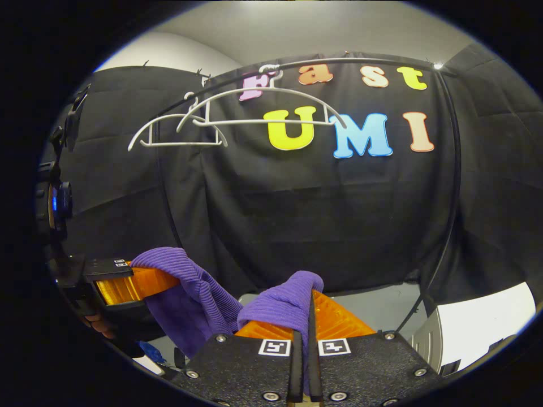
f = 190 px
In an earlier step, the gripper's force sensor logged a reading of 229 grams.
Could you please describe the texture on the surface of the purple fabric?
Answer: Ribbed, with fine parallel lines
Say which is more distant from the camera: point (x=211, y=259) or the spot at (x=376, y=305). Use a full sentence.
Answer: Of point (x=211, y=259) and the spot at (x=376, y=305), the one sitting further away is point (x=211, y=259).
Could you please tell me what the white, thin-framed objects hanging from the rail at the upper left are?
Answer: Clothes hangers
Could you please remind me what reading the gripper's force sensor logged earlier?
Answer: 229 grams
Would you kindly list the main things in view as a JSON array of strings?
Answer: ["white clothes hangers", "colourful letters", "black curtain", "purple fabric", "orange gripper fingers", "black and white markers", "hanging rail"]
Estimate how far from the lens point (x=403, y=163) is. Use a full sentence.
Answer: From the viewpoint of this photo, point (x=403, y=163) is 30.2 inches away.
